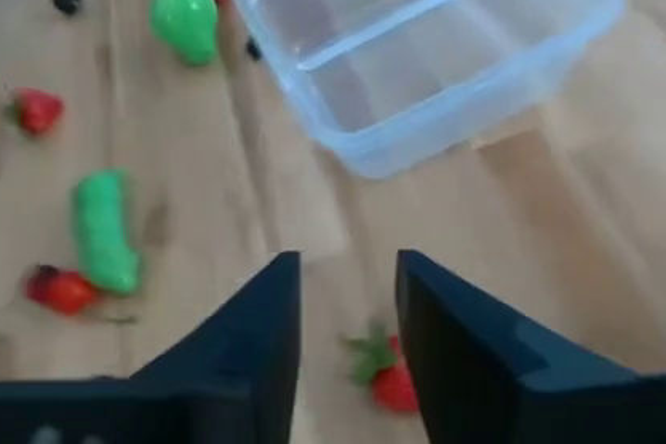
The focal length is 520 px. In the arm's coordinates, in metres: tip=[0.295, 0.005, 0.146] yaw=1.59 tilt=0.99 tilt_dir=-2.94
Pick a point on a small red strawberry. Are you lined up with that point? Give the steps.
Small red strawberry: at (388, 377)
Going straight down, the gripper lands at: (424, 418)
Error right in the image ~ -0.013 m
Error up in the image ~ 0.015 m
Image right, in the arm's axes = (cos(yaw), sin(yaw)) = (cos(1.59), sin(1.59)) = (-0.019, 1.000)
Image up, in the arm's axes = (-sin(yaw), cos(yaw)) = (-1.000, -0.019)
Move = error right * image right + error up * image up = -0.013 * (-0.019, 1.000) + 0.015 * (-1.000, -0.019) = (-0.015, -0.013) m
New position = tip + move = (0.295, 0.005) + (-0.015, -0.013) = (0.280, -0.008) m
Length of the move = sqrt((-0.015)**2 + (-0.013)**2) = 0.01985 m
Lined up (within 0.02 m)? 0.01985 < 0.02, so yes
